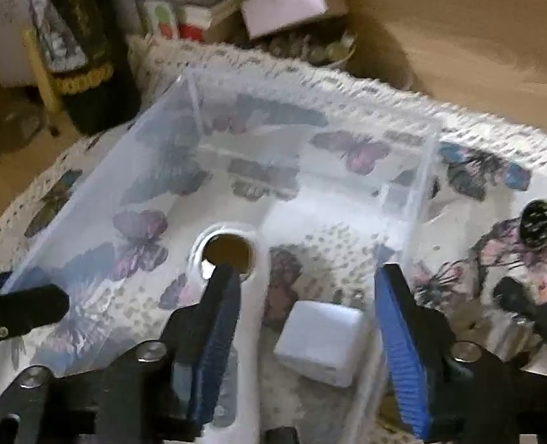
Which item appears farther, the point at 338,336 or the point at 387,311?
the point at 338,336

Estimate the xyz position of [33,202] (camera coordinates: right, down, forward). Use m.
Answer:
(-0.193, -0.011, 0.283)

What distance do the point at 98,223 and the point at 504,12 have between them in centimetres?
34.9

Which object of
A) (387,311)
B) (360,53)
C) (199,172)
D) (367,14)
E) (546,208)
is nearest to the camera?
(387,311)

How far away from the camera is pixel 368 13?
33.2 cm

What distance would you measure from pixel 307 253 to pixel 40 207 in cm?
20.7

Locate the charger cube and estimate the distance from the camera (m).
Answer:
(322,343), 0.173 m

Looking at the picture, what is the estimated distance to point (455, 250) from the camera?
0.236 meters

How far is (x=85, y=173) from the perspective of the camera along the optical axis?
0.299 metres

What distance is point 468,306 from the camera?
0.212 m

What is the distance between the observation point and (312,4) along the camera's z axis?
0.918 ft

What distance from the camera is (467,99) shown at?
1.140ft

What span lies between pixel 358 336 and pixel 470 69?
0.286 meters

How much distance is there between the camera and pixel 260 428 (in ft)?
0.559

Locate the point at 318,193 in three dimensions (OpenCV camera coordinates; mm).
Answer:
(31, -19, 272)

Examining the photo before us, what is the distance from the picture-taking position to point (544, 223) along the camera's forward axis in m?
0.218

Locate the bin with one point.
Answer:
[407, 203]

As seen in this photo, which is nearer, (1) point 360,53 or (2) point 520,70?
(2) point 520,70

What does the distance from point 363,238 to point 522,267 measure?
0.353ft
